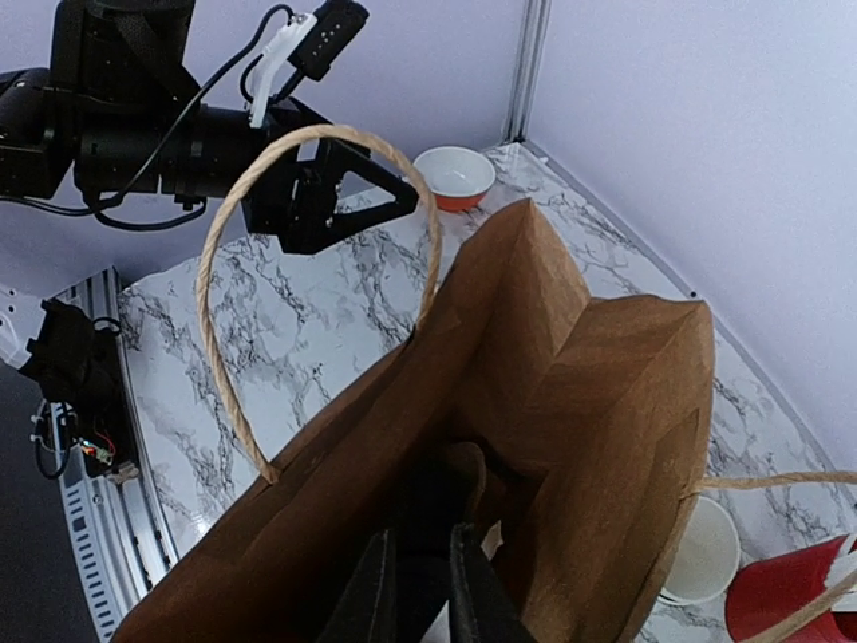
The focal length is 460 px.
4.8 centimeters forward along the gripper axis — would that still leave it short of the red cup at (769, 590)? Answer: yes
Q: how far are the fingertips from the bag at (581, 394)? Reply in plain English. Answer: The gap between the jaw tips and the bag at (581, 394) is about 18.5 centimeters.
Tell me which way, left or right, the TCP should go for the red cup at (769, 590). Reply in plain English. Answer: From the hand's current position, the red cup at (769, 590) is to the right.
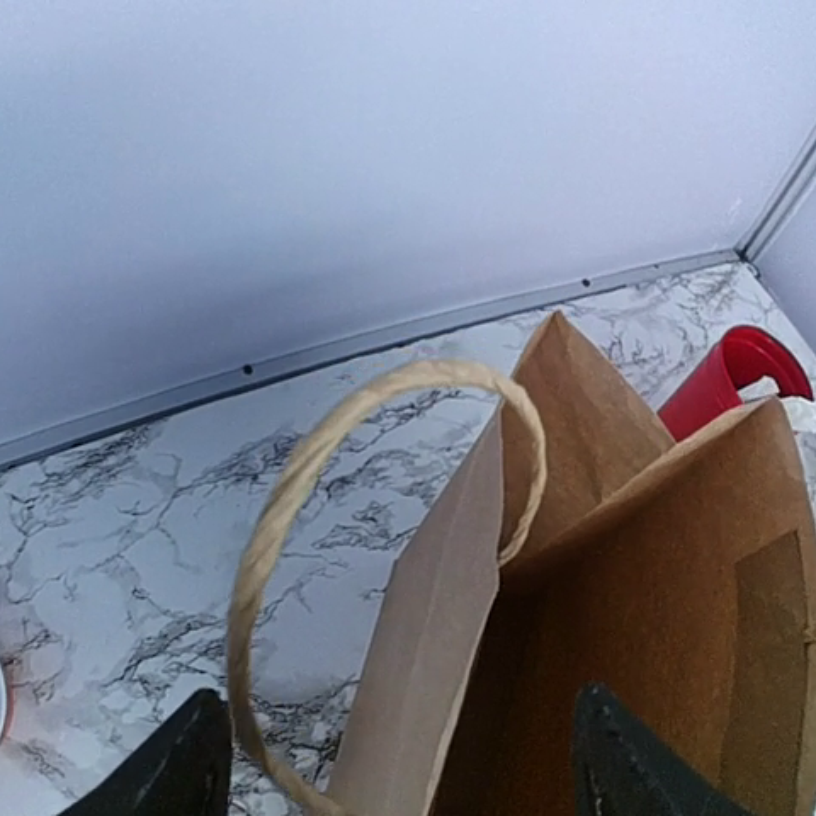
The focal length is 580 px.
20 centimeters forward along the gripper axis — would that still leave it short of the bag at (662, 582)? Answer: no
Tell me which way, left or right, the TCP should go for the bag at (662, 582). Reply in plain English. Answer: From the hand's current position, the bag at (662, 582) is to the right.
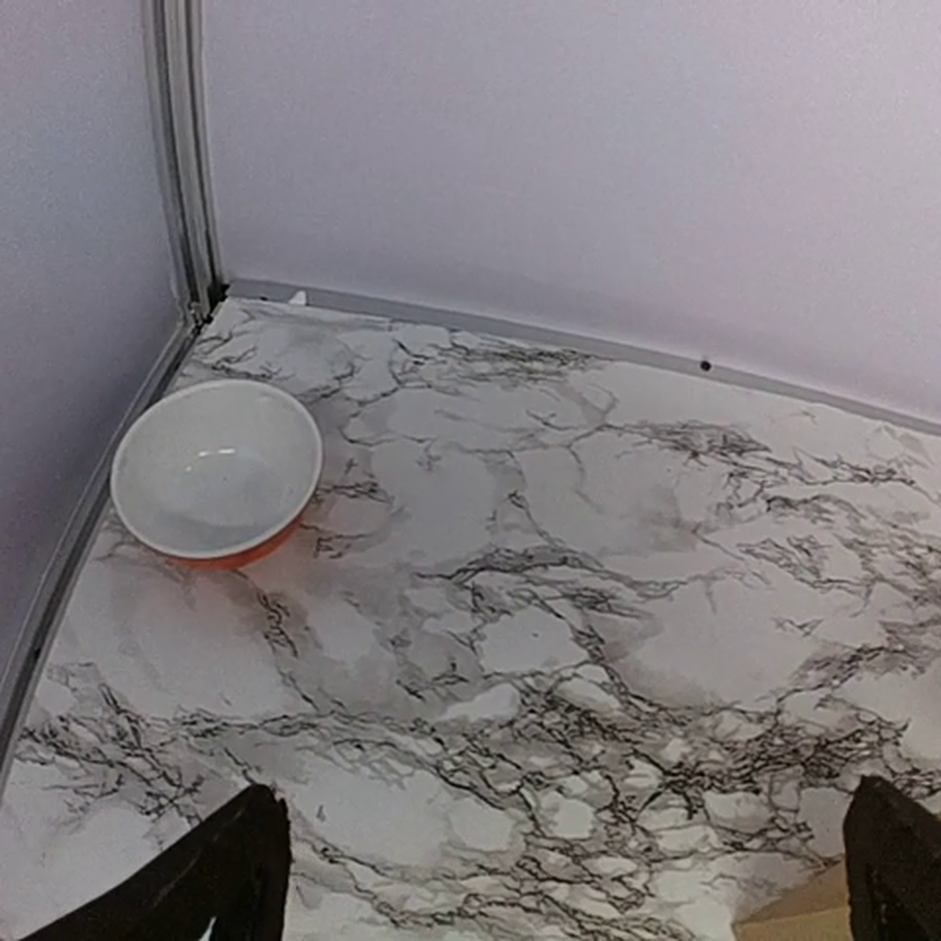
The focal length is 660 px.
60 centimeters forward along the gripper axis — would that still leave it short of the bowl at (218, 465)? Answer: no
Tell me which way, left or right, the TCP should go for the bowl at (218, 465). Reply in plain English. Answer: From the hand's current position, the bowl at (218, 465) is to the left.
